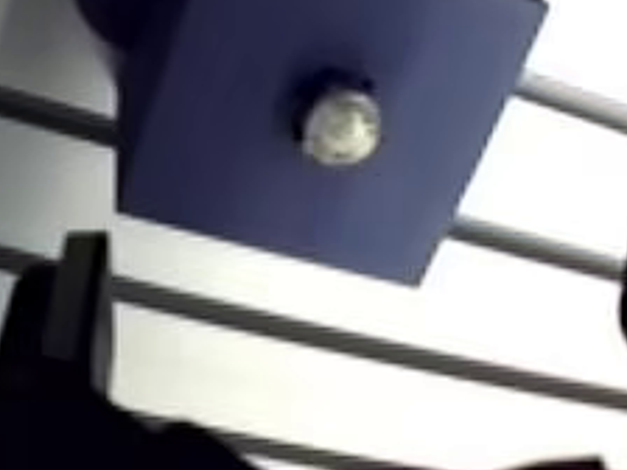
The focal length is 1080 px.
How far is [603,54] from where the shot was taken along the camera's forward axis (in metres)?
0.31

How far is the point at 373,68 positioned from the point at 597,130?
0.405 ft

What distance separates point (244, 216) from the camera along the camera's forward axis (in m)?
0.24

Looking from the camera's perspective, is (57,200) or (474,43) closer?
(474,43)

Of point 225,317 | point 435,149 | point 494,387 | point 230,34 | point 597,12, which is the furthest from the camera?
point 494,387

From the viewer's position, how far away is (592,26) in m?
0.30

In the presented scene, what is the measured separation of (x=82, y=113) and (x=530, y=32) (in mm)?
135

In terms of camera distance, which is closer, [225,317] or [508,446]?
[225,317]

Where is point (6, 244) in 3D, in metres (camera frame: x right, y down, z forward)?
(-0.092, 0.004, 0.316)

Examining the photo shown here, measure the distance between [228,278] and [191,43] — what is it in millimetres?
125

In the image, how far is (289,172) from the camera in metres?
0.23

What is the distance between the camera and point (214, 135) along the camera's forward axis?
22.6cm

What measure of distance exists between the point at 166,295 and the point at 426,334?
0.282ft

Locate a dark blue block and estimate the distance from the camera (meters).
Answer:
(222, 54), 0.217 meters

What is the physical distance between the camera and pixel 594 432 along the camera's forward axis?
1.280 feet

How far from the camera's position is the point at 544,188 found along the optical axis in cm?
33.0

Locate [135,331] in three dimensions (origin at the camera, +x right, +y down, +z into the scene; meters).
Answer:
(-0.056, 0.031, 0.336)

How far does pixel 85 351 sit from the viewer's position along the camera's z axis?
13.4 cm
